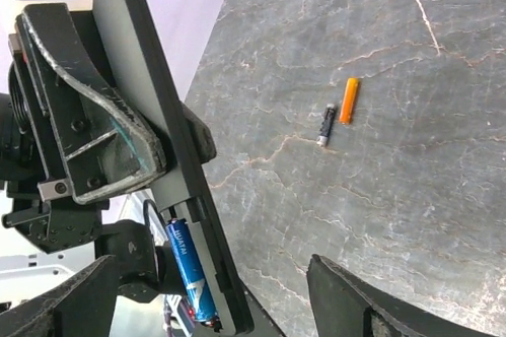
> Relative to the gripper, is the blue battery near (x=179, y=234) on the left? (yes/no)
yes
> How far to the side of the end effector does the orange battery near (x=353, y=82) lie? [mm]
136 millimetres right
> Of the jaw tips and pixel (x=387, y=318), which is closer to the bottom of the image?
pixel (x=387, y=318)
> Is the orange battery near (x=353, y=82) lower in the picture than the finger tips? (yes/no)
no
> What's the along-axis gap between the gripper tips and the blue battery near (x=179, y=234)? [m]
approximately 0.017 metres
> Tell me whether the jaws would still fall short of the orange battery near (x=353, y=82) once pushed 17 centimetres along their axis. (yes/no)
yes
